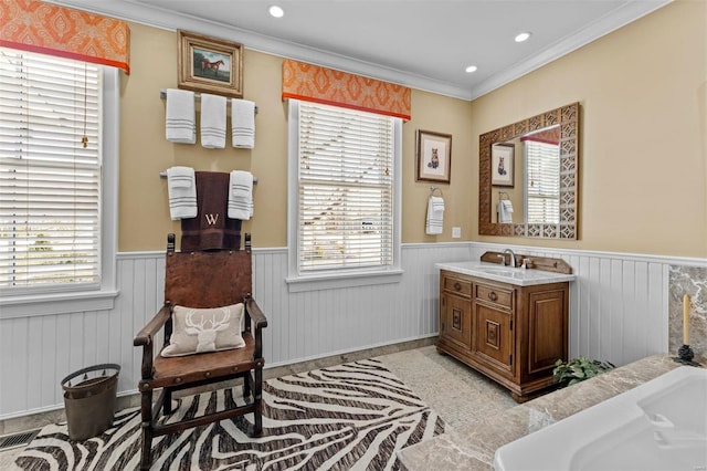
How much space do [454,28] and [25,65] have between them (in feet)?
9.62

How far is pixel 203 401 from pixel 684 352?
308cm

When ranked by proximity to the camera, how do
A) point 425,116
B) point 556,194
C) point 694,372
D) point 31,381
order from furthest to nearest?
1. point 425,116
2. point 556,194
3. point 31,381
4. point 694,372

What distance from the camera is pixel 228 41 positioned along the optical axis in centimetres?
238

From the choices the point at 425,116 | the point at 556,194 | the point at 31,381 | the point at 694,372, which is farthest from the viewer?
the point at 425,116

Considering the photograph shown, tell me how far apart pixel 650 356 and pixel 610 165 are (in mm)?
1307

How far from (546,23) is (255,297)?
3.11m

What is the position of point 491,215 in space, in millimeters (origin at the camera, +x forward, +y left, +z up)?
(3225, -1448, 215)

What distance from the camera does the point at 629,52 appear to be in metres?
2.13

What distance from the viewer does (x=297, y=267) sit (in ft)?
8.86

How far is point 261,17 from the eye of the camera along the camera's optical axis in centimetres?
226

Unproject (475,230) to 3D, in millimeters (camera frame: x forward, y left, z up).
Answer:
(3449, -1374, 56)

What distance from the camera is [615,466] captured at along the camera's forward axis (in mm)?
1088

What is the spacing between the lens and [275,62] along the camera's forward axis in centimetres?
258

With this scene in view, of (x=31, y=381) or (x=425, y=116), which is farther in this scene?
(x=425, y=116)

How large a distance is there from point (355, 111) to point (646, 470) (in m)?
2.90

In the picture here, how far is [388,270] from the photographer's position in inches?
122

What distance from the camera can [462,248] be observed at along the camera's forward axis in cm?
349

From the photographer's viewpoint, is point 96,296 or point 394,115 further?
point 394,115

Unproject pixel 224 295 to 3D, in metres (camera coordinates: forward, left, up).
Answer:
(2.24, 0.94, -0.44)

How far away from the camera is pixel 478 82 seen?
3.30 metres

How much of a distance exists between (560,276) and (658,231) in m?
0.64

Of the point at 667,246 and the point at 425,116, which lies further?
the point at 425,116
